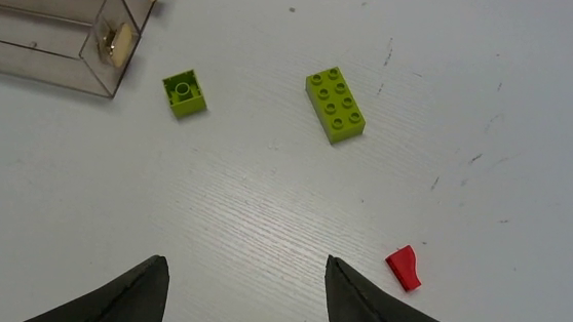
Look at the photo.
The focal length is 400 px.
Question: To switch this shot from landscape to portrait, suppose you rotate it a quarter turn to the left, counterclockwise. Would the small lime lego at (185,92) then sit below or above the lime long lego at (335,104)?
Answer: Below

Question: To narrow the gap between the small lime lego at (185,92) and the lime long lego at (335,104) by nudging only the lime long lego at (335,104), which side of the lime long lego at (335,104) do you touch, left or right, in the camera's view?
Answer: Right

